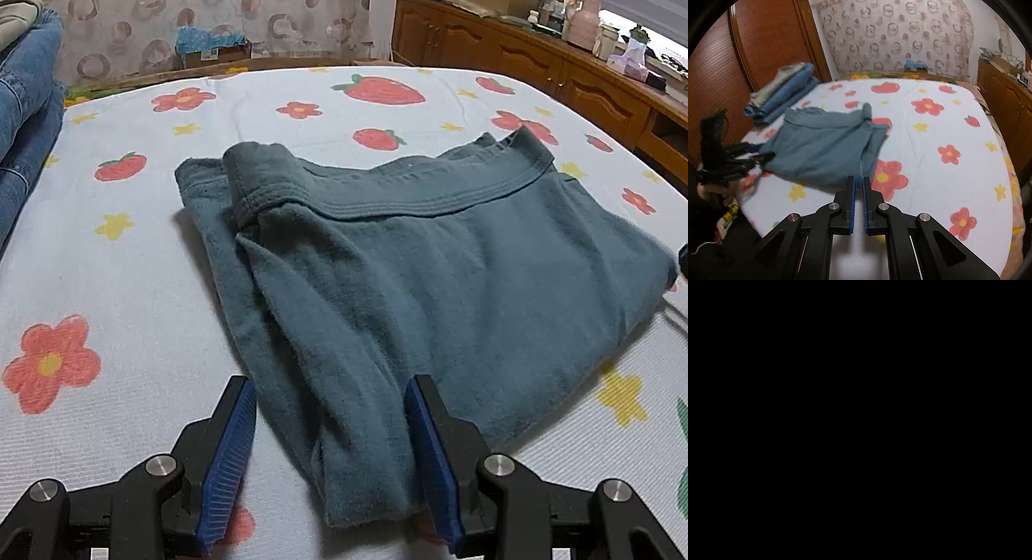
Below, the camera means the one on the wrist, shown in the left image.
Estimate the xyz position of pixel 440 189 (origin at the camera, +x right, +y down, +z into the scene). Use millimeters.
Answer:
(44, -42, 184)

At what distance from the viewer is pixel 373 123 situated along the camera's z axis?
0.931ft

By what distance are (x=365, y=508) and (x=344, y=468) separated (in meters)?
0.012

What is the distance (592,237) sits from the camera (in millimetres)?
174

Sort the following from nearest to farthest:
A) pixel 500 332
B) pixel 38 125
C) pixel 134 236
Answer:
pixel 500 332 < pixel 134 236 < pixel 38 125

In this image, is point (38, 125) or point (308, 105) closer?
point (38, 125)

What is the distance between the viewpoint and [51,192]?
0.638ft

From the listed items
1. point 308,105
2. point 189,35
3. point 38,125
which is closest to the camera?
point 38,125

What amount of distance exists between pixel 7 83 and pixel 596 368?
319 millimetres

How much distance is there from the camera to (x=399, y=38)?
1.927m

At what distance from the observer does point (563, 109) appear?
0.400m

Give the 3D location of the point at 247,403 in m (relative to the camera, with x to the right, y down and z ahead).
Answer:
(-0.027, 0.035, 0.111)

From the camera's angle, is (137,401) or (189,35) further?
(189,35)

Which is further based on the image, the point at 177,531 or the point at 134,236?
the point at 134,236

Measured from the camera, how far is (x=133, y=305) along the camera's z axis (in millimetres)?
145

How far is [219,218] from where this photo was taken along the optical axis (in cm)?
15.5

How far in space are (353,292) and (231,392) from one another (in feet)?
0.154

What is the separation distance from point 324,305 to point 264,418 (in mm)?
39

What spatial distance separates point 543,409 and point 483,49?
1.799 meters

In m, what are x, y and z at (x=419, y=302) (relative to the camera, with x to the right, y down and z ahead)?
(0.025, 0.007, 0.134)

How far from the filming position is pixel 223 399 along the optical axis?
0.340 feet

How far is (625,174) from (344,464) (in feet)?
1.195

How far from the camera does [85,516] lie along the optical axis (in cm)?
6.0
